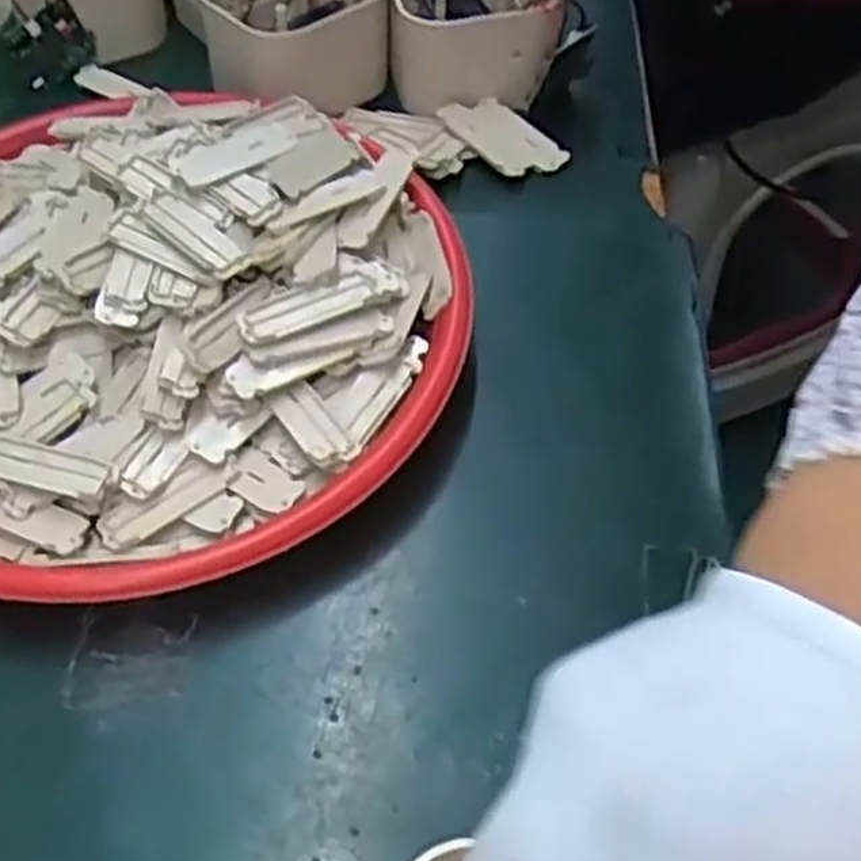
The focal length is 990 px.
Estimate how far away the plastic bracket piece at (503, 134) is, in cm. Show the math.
Endpoints: (454, 103), (548, 174)
Real size ≈ 6.1 cm
Size in the image = √((548 − 454)² + (174 − 103)²) = 118 px
Distance from the camera = focal length × real size ÷ size in the image = 990 × 6.1 ÷ 118 = 51.2 cm
